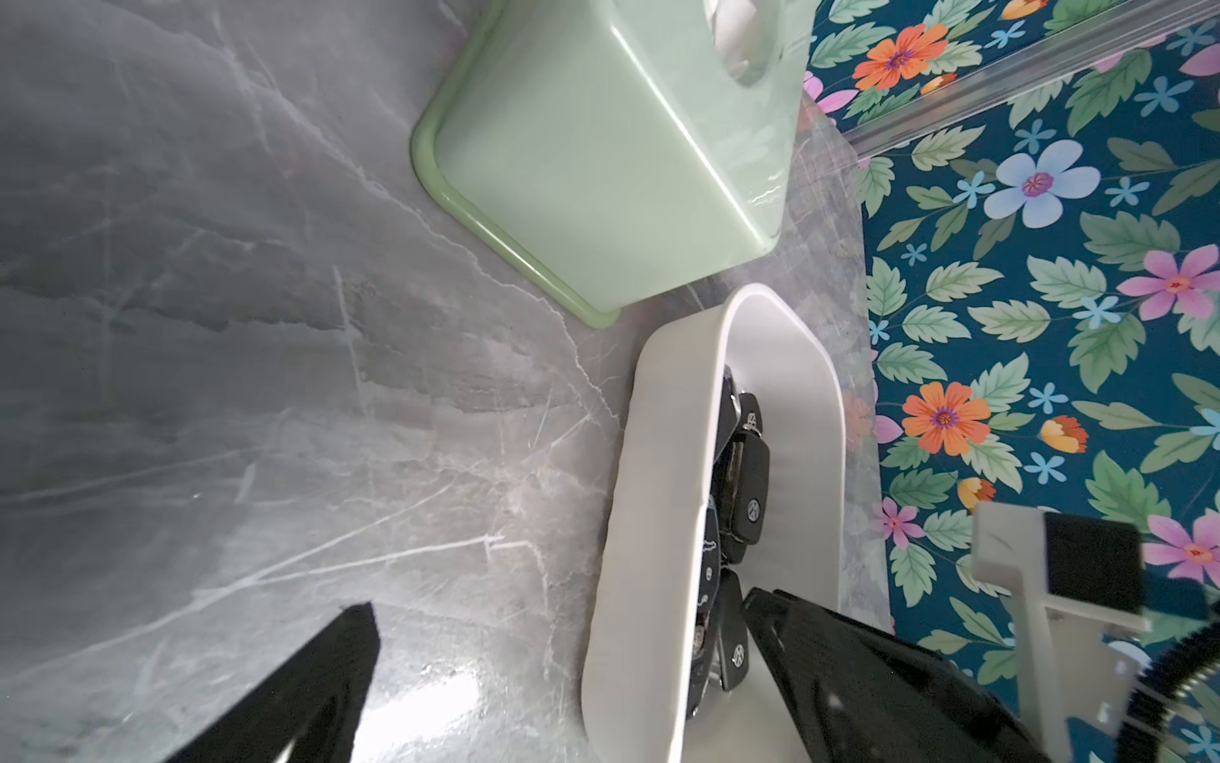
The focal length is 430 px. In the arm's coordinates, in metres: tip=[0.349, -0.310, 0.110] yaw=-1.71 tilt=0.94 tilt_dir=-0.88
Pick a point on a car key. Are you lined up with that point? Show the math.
Car key: pixel (726, 597)
Spot straight below the gripper: (425, 560)
Gap right in the picture: about 0.179 m
Gap up in the picture: about -0.042 m
Picture right, in the arm's axes = (cos(yaw), sin(yaw)) = (cos(-1.71), sin(-1.71)) = (-0.139, -0.990)
Picture up, in the arm's axes = (-sin(yaw), cos(yaw)) = (0.990, -0.139)
Move = gap right * picture right + gap up * picture up = 0.179 * (-0.139, -0.990) + (-0.042) * (0.990, -0.139) = (-0.066, -0.171) m
New position = tip + move = (0.349, -0.310) + (-0.066, -0.171) = (0.283, -0.481) m
Length of the move = sqrt((-0.066)^2 + (-0.171)^2) = 0.183 m
Lined up (within 0.02 m)? 0.183 >= 0.02, so no
